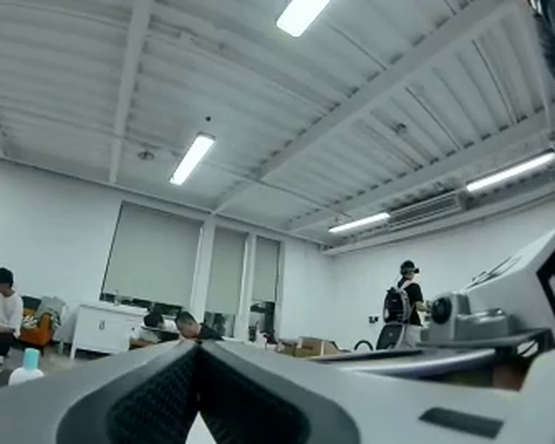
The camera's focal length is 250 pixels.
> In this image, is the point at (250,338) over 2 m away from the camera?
yes
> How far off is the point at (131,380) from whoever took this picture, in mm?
63 mm
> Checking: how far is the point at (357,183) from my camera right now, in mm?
3859 mm
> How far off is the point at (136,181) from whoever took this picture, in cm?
359.3 cm
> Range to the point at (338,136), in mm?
2859 mm
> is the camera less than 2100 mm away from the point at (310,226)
no
